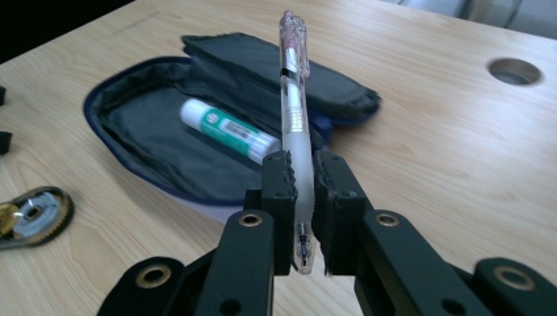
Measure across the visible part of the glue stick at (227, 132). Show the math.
Real span ≈ 2.3 cm
Opposite edges: (222, 142), (235, 118)
Span in the image = √((235 − 222)² + (142 − 118)²) = 27 px
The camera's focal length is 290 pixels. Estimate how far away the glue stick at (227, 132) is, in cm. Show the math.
Distance = focal length × real span / span in the image = 290 × 2.3 / 27 = 24.7 cm
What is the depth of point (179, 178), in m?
0.23
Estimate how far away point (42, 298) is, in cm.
19.5
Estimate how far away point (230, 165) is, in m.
0.24
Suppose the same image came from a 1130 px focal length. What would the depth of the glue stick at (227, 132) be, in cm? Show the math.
Distance = focal length × real span / span in the image = 1130 × 2.3 / 27 = 96.3 cm
